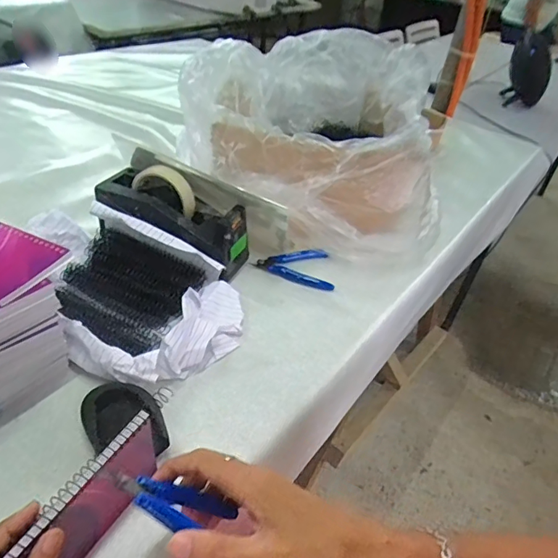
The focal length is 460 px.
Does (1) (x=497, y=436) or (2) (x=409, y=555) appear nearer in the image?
(2) (x=409, y=555)

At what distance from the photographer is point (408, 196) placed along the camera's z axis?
597 mm

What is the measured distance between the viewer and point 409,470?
1.256 m

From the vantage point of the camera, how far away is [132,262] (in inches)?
23.50

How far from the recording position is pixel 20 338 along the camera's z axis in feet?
1.389

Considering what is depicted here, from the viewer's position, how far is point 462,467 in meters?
1.260

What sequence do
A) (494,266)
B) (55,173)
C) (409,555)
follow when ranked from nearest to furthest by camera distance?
(409,555) → (55,173) → (494,266)

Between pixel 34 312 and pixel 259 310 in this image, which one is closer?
pixel 34 312

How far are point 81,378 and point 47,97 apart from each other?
2.793 feet

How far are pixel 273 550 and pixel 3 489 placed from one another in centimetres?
25.1

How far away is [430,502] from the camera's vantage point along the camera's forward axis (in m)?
1.191

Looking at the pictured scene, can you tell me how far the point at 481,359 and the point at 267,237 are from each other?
126.6cm

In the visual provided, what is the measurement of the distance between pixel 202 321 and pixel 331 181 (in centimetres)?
23.6

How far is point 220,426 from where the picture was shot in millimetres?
455

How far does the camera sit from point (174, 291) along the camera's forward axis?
55.5 cm

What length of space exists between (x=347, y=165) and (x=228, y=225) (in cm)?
16.9

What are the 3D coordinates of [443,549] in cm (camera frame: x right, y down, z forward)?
(11.2, 18.4, 31.4)

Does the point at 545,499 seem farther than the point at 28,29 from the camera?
No

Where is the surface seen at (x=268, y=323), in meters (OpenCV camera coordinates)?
(-0.013, 0.055, 0.571)

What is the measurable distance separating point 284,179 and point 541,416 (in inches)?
47.91

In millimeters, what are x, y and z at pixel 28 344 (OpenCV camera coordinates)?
(-234, 61, 432)

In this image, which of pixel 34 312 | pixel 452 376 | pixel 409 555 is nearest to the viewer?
pixel 409 555

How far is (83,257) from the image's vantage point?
59.4 centimetres
